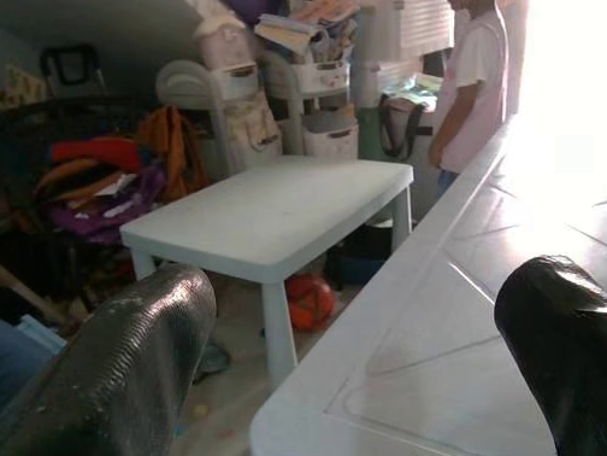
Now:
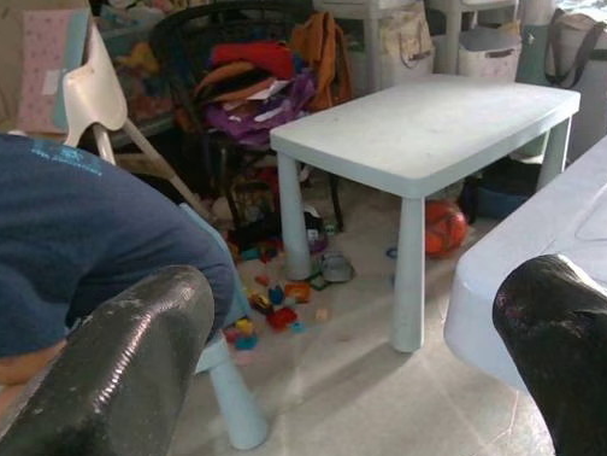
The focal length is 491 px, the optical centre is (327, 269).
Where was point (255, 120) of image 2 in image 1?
[105, 215]
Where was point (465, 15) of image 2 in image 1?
[306, 101]
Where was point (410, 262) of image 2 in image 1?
[277, 345]
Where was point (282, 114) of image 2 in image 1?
[133, 207]
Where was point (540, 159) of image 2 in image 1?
[390, 223]
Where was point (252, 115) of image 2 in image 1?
[101, 211]
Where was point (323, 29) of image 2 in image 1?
[168, 122]
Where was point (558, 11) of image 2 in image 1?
[383, 96]
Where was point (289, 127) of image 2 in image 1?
[141, 221]
